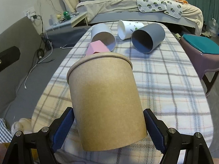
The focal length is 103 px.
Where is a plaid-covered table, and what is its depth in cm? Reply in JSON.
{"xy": [167, 89], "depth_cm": 18.6}
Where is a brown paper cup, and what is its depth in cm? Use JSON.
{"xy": [107, 99], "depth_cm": 8.7}
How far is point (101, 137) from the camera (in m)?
0.074
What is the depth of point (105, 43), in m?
0.278
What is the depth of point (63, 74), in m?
0.264
